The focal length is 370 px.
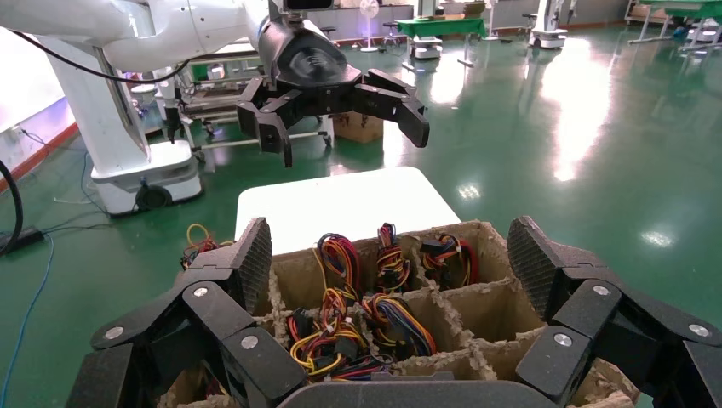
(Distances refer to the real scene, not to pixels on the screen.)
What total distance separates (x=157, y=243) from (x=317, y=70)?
225.9 centimetres

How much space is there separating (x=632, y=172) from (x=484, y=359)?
10.033ft

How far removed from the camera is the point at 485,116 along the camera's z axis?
3754 mm

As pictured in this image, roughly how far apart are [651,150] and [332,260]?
3564 mm

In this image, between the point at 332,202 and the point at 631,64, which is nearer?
the point at 332,202

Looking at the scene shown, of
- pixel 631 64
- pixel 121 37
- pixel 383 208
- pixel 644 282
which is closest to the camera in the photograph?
pixel 121 37

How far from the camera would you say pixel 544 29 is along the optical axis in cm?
662.9

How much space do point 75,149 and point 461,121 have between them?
372.5 centimetres

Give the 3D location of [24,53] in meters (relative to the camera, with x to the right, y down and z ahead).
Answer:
(-3.167, -1.434, 3.434)

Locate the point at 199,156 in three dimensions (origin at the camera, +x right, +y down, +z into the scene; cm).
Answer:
(-143.4, -44.4, 322.1)

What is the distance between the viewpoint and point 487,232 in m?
0.483

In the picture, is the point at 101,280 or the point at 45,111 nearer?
the point at 101,280

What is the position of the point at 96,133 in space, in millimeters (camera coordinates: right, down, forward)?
(-1558, -435, 2141)

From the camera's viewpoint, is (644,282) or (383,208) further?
(644,282)

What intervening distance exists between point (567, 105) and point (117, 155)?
413.2cm

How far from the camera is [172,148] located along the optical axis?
2.607 meters

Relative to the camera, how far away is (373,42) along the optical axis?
23.219 feet

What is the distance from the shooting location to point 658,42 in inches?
257.15

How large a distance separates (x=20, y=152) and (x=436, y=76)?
181.52 inches

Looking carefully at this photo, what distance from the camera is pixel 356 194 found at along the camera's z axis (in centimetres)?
110.0

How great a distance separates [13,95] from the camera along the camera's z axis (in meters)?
3.204

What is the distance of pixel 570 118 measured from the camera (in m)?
3.649

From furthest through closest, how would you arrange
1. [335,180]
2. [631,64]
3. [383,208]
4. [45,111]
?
[631,64] → [45,111] → [335,180] → [383,208]
